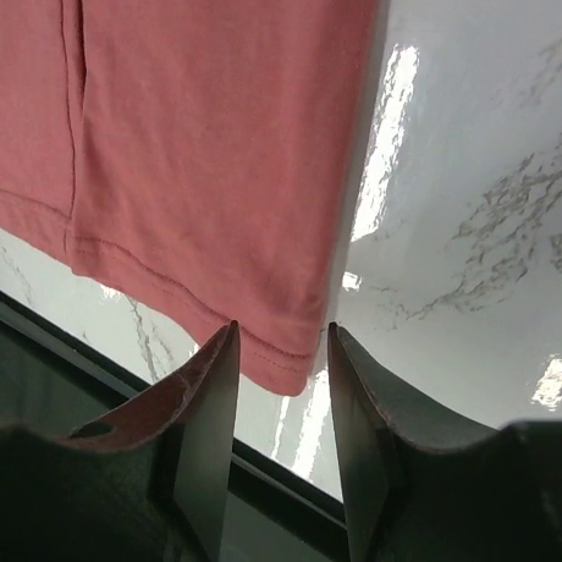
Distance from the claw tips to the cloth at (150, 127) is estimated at 10.9cm.
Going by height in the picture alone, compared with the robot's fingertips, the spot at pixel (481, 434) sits lower.
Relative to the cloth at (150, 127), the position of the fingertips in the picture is lower.
